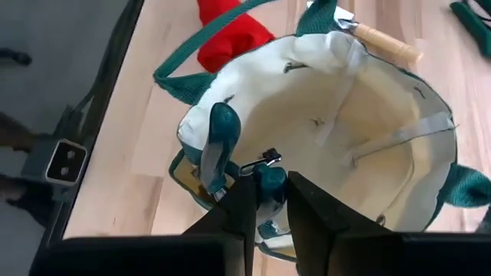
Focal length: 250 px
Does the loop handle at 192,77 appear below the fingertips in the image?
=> no
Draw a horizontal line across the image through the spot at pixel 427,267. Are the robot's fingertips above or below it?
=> above
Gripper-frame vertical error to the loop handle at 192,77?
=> up 3.5 cm
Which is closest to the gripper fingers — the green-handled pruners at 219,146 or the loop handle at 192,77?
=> green-handled pruners
